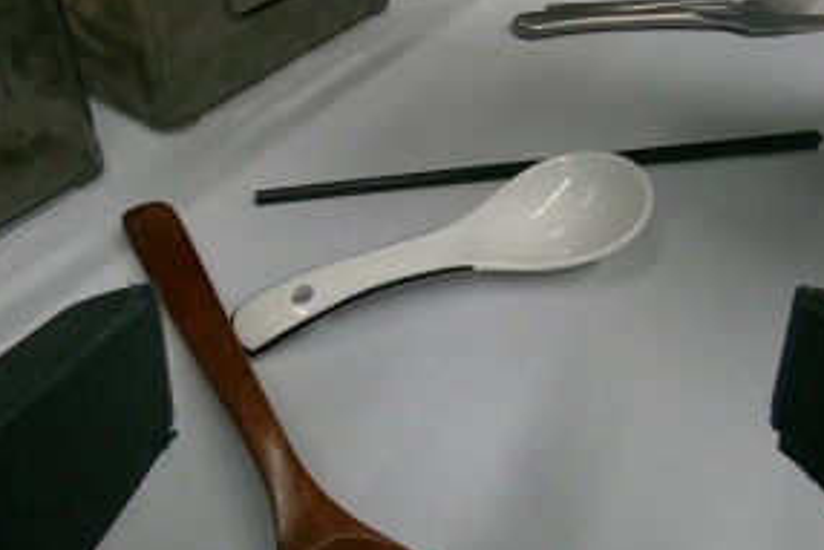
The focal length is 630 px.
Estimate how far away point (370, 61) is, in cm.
27.7
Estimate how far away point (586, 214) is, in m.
0.201
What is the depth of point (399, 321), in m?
0.179
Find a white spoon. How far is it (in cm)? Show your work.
Pixel: (566, 214)
Edges: (235, 321), (647, 184)
Span in the image = sqrt((647 - 235)^2 + (321 - 184)^2) = 434 px
Actual span: about 13.3 cm
Distance = focal length * actual span / span in the image = 630 * 13.3 / 434 = 19.3 cm
